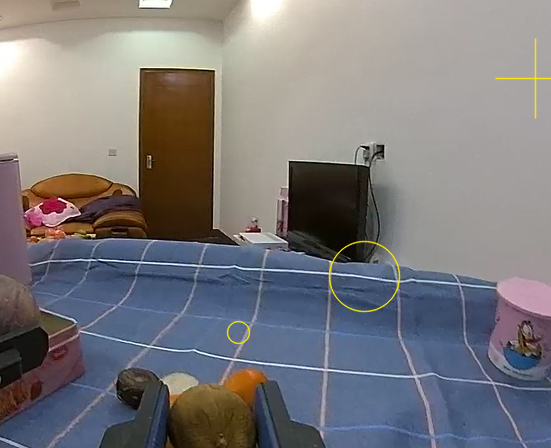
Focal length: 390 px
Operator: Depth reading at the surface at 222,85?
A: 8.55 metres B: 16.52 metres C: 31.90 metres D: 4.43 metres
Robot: D: 4.43 metres
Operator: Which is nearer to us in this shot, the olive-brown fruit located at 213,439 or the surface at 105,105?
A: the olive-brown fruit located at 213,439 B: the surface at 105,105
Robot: A: the olive-brown fruit located at 213,439
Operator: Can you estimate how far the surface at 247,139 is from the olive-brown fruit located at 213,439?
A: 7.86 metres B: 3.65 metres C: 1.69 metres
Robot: B: 3.65 metres
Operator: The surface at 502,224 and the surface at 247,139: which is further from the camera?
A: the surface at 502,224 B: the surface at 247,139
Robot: B: the surface at 247,139
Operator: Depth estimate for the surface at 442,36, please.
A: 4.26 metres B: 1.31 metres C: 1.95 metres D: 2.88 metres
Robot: B: 1.31 metres
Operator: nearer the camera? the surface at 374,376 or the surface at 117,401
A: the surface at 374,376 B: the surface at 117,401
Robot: B: the surface at 117,401
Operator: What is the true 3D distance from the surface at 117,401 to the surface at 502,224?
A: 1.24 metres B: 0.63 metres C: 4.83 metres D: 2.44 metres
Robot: A: 1.24 metres
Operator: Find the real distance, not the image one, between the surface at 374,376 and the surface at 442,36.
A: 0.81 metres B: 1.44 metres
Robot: B: 1.44 metres
